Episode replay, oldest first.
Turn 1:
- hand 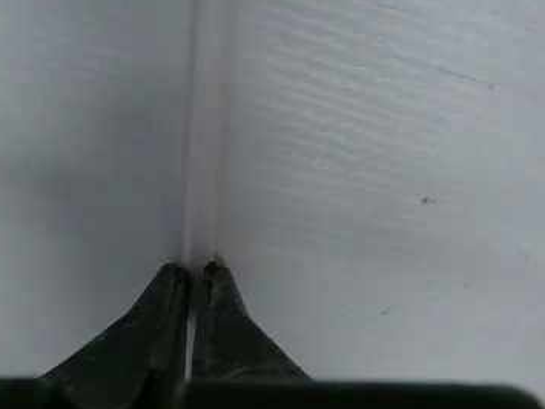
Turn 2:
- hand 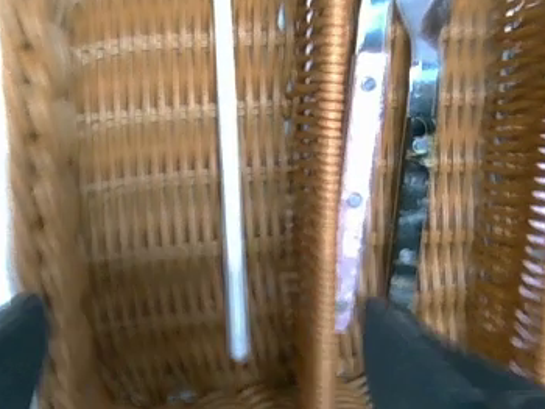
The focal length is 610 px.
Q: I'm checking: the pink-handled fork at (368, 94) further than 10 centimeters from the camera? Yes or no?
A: Yes.
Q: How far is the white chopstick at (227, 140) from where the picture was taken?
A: 24.6 centimeters.
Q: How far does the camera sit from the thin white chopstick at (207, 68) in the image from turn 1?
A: 12.0 centimeters.
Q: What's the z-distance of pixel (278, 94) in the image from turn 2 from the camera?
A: 25.0 centimeters.
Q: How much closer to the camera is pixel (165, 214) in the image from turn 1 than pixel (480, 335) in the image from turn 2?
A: 13.8 centimeters.
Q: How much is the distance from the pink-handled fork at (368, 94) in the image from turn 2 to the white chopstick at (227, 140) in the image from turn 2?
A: 5.8 centimeters.
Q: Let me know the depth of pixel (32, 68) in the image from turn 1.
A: 11.8 centimeters.
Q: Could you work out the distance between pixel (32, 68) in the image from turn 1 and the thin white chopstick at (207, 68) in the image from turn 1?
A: 3.5 centimeters.
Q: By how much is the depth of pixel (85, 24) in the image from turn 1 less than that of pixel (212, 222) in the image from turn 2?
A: 14.0 centimeters.
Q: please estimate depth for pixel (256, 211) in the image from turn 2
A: 25.8 centimeters.
